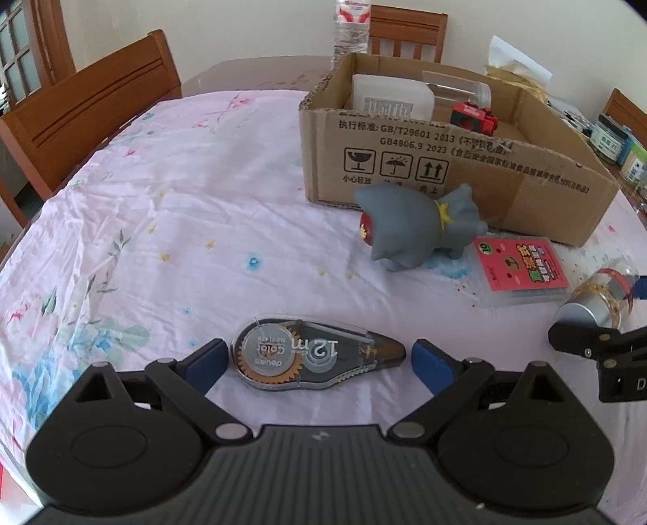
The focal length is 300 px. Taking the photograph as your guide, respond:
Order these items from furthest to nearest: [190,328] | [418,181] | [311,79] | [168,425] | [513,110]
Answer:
[311,79] → [513,110] → [418,181] → [190,328] → [168,425]

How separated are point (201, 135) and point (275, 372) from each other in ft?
0.923

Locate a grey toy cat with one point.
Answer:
[420, 225]

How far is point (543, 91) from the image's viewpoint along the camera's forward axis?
35.6cm

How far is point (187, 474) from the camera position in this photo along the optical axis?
43 millimetres

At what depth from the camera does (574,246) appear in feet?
0.645

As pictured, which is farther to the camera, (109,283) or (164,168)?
(164,168)

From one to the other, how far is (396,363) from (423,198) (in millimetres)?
94

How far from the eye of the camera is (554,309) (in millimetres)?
162

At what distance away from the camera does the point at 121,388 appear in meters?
0.069

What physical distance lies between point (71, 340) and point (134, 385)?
12.4 centimetres

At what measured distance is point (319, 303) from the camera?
17.1 centimetres

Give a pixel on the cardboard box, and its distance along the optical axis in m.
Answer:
(404, 161), 0.178 m

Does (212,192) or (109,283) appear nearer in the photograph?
(109,283)

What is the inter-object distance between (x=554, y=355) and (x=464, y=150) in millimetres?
142

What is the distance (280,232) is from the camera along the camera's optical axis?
20.5cm

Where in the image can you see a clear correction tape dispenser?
[316,353]

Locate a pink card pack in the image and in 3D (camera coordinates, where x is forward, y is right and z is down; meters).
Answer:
[521,266], at (0.174, 0.139, -0.003)

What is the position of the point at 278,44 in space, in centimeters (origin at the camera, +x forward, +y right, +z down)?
(102.5, -18.1, -98.7)

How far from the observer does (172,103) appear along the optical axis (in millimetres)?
387

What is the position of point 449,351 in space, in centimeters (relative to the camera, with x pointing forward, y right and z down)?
(15.1, 7.1, 4.4)
